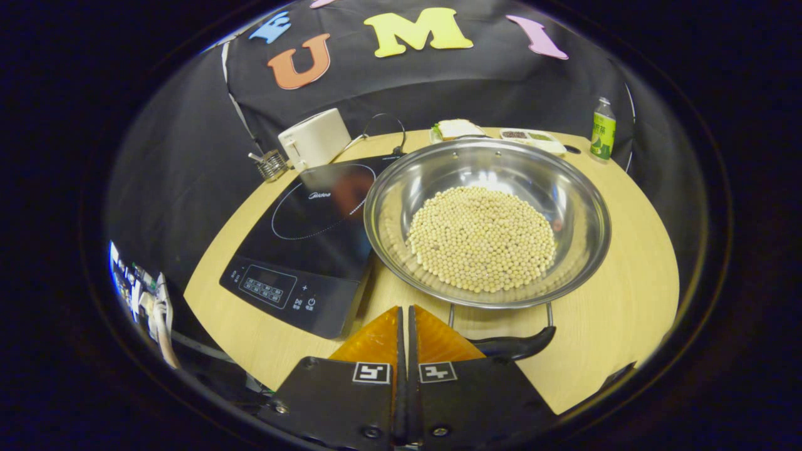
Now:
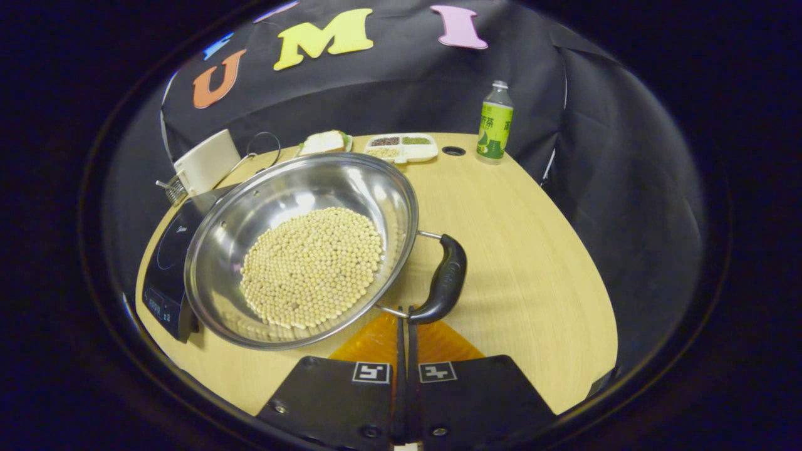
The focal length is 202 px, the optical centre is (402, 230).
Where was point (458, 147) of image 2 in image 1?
[573, 146]
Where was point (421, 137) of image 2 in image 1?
[542, 134]
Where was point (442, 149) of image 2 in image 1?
[564, 147]
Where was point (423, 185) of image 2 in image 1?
hidden
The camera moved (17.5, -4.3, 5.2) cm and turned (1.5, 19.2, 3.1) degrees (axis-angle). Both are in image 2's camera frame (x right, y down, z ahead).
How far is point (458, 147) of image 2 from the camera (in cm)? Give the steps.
In image 1: (573, 146)
Lens distortion: too large to triangulate
Estimated depth ≈ 43.8 cm
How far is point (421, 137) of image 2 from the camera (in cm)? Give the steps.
In image 1: (542, 134)
Lens distortion: too large to triangulate
Estimated depth ≈ 46.4 cm
